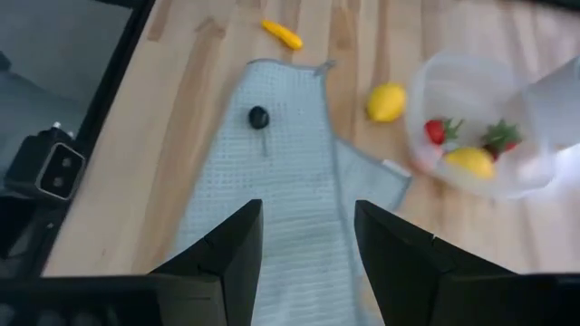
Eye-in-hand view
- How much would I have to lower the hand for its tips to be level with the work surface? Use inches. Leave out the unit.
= 7.5
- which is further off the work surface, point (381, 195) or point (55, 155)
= point (55, 155)
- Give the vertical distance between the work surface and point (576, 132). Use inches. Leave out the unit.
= 1.1
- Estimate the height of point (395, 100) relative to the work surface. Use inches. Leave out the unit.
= 1.4
